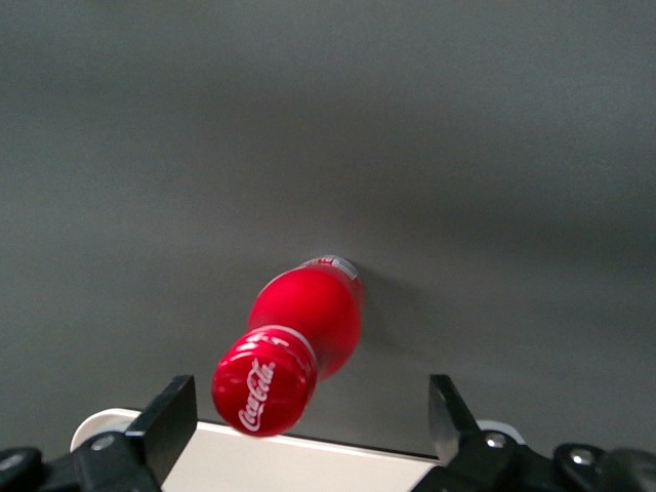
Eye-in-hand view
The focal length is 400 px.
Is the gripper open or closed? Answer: The gripper is open.
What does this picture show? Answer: A bottle stands on a plain grey surface, seen from above between two black gripper fingers, with a pale object along the bottom edge.
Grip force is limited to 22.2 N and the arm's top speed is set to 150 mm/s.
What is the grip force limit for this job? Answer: 22.2 N
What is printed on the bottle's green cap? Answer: The cap is red, with white Coca-Cola lettering.
What depth would a depth sensor at the camera report for pixel (399, 97), in cm? Answer: Approximately 28.3cm.
I need the depth offset of the dark grey table near (328, 134) relative to the red Coca-Cola bottle near (308, 338), please. Report lengths in cm. Answer: About 16.0cm.
